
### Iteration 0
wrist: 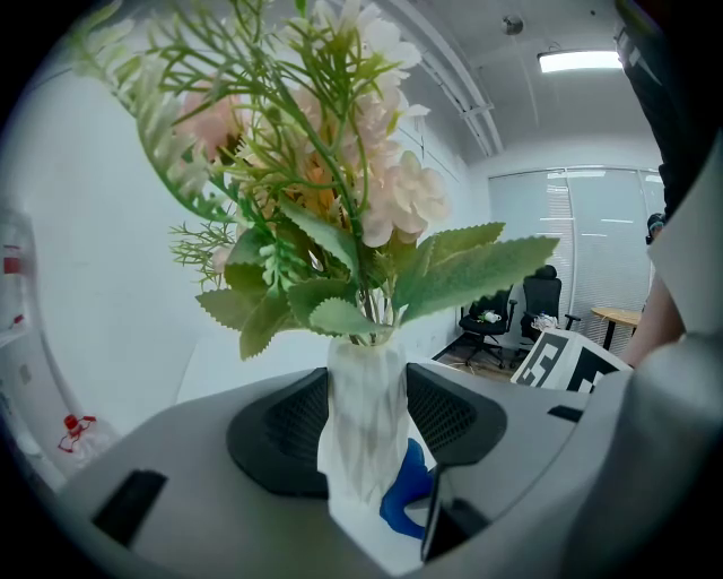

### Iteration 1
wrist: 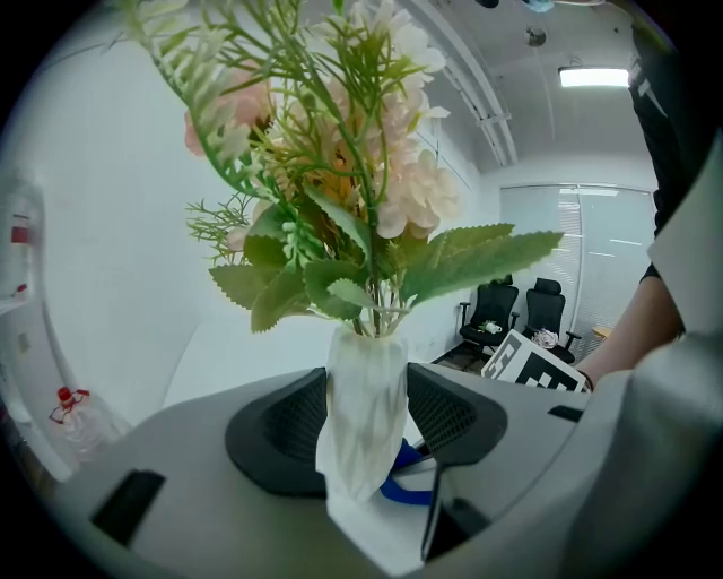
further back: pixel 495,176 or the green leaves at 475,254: Pixel 495,176.

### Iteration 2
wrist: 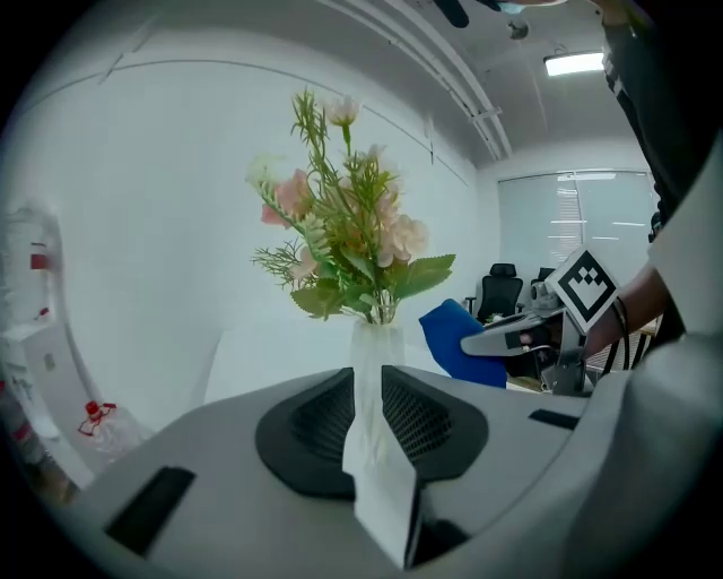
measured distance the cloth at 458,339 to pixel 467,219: 77.7in.
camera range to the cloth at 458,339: 8.2in.
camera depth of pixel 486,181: 70.7in.
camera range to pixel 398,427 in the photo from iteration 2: 3.6in.
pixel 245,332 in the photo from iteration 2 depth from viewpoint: 25.7in.
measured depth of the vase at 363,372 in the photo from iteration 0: 3.4in.
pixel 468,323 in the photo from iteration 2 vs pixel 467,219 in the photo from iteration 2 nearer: Pixel 468,323 in the photo from iteration 2.
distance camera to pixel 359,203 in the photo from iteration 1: 2.8in.
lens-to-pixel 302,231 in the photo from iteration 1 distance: 2.6in.
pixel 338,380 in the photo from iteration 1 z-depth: 3.5in.
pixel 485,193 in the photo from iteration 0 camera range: 69.5in.
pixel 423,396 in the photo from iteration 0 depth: 2.8in.
